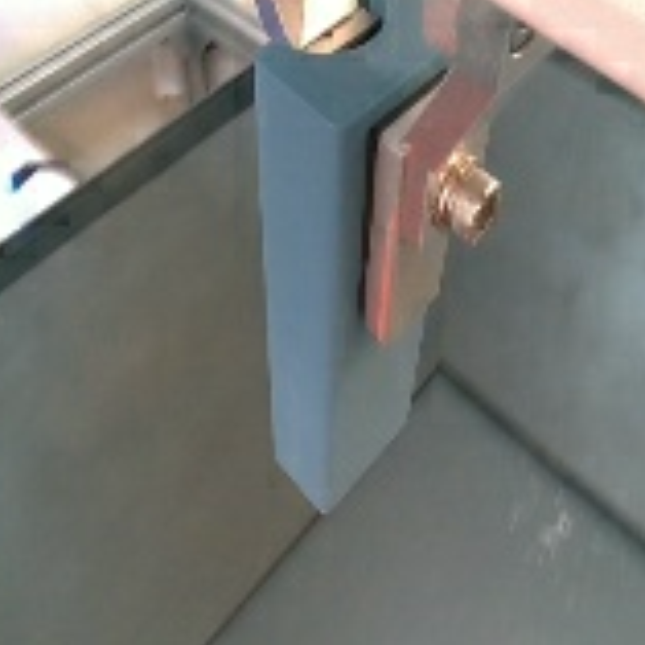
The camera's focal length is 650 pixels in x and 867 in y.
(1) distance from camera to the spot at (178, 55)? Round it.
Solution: 98cm
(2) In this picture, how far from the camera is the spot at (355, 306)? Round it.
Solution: 15cm
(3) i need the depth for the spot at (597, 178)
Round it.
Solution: 49cm
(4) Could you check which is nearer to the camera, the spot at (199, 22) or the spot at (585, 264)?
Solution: The spot at (585, 264)
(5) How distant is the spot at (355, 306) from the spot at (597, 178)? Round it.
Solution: 41cm
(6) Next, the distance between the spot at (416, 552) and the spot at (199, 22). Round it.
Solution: 68cm
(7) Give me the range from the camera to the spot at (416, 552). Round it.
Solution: 46cm
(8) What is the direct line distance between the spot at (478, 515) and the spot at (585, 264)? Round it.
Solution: 16cm
